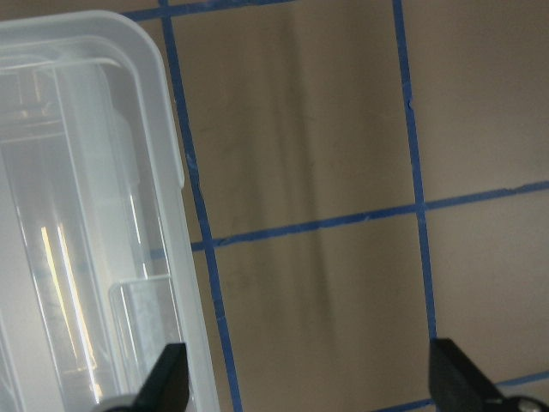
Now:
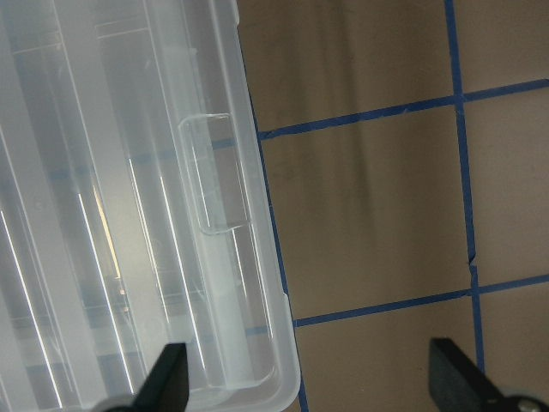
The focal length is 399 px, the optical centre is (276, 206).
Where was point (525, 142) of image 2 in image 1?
[486, 250]
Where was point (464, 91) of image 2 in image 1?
[425, 200]
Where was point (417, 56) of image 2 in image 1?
[378, 164]
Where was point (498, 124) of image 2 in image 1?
[459, 232]
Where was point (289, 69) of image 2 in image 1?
[246, 175]
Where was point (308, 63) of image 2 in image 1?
[266, 169]
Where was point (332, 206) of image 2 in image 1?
[290, 316]
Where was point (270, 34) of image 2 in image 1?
[226, 139]
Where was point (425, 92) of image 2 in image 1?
[386, 200]
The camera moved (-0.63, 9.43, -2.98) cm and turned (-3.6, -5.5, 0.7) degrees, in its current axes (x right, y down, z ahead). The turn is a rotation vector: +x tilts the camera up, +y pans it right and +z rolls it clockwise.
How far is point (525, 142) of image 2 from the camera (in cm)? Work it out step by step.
In image 1: (486, 250)
Lens distortion: small
Without the rotation = (486, 250) rotated by (3.6, 5.5, -0.7) degrees = (537, 224)
Shift in y = 224 - 142 = 82 px
Pixels from centre = 224 - 206 = 18 px
Depth = (focal length * move down - pixels from centre * move ahead) / shift = (399 * 9.43 - 18 * (-2.98)) / 82 = (3762.57 - (-53.64)) / 82 = 3816.21 / 82 = 46.5 cm
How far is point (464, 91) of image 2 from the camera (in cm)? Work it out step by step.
In image 1: (425, 200)
Lens distortion: small
Without the rotation = (425, 200) rotated by (3.6, 5.5, -0.7) degrees = (471, 172)
Shift in y = 172 - 91 = 81 px
Pixels from centre = 172 - 206 = -34 px
Depth = (focal length * move down - pixels from centre * move ahead) / shift = (399 * 9.43 - (-34) * (-2.98)) / 81 = (3762.57 - 101.32) / 81 = 3661.25 / 81 = 45.2 cm
